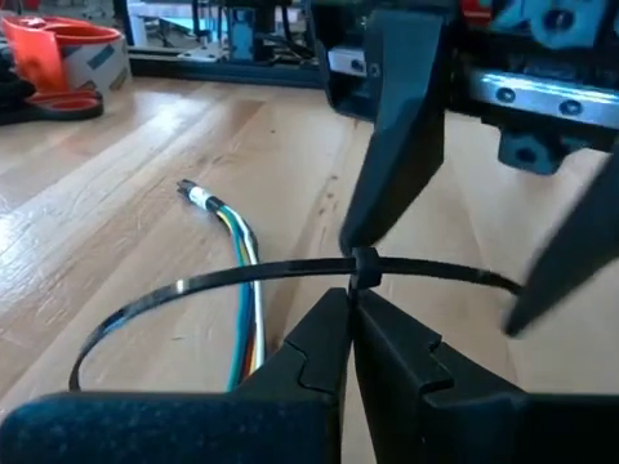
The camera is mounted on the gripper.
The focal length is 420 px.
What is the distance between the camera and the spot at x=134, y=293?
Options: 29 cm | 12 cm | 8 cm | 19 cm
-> 19 cm
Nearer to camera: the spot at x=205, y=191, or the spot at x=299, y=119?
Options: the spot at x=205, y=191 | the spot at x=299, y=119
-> the spot at x=205, y=191
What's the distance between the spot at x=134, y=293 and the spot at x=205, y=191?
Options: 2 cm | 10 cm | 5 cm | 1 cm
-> 10 cm
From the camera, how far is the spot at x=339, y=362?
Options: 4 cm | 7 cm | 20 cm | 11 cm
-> 7 cm
